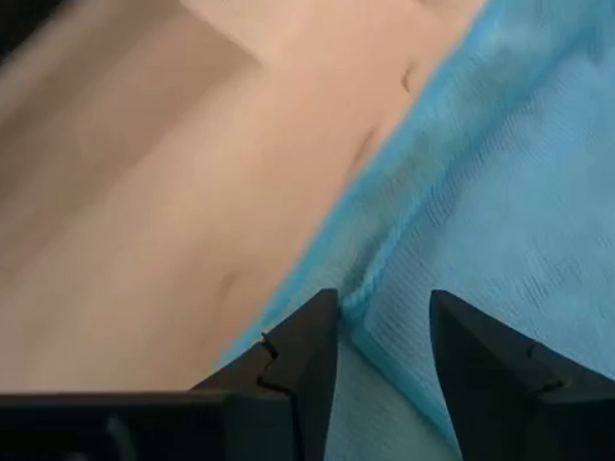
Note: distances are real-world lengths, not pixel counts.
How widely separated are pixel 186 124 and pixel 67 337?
0.208 feet

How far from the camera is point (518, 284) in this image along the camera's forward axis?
0.131m

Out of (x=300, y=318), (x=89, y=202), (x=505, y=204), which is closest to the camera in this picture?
(x=300, y=318)

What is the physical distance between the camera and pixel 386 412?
11.7 centimetres

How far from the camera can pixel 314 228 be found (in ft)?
0.403

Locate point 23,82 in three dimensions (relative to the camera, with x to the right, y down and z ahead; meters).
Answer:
(-0.074, -0.039, 0.116)

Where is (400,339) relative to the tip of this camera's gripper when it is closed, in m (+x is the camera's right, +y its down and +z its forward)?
(0.007, 0.012, 0.012)

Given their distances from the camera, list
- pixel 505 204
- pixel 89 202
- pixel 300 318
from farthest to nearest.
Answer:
pixel 505 204 > pixel 89 202 > pixel 300 318

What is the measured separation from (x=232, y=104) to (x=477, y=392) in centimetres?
10.0

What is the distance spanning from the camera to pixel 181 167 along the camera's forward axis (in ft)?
0.392

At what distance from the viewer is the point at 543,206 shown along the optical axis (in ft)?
0.450

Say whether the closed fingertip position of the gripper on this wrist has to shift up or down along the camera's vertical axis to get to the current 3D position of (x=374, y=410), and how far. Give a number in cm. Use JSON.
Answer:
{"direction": "down", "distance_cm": 3.1}

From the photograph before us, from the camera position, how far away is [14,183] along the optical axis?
112 millimetres

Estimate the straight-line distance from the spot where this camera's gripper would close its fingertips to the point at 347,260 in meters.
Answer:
0.019

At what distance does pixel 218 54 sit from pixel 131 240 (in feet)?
0.197

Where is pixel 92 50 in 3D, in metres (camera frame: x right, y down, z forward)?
(-0.059, -0.050, 0.121)

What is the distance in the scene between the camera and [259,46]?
130mm

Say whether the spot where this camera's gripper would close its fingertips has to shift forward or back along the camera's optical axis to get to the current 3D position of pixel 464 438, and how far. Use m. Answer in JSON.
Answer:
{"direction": "back", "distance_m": 0.028}

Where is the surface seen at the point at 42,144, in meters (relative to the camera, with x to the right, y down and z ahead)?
(-0.069, -0.023, 0.115)

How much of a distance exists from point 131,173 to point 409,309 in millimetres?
88

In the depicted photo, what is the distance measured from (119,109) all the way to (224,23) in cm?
4.1

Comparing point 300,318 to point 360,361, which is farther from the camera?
point 360,361

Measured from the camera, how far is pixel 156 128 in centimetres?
12.0

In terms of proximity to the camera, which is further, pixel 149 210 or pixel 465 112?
pixel 465 112

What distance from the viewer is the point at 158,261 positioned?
4.50 inches

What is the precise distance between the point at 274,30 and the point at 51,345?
10.8 centimetres

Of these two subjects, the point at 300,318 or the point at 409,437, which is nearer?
the point at 300,318
